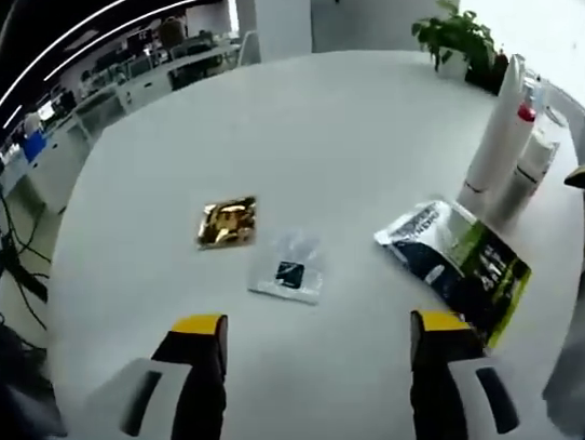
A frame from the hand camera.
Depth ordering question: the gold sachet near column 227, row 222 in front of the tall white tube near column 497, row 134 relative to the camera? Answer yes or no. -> No.
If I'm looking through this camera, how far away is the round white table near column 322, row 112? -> 0.394 metres.
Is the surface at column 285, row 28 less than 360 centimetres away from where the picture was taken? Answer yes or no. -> Yes.
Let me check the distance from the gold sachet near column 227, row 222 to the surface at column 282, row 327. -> 0.128 metres.
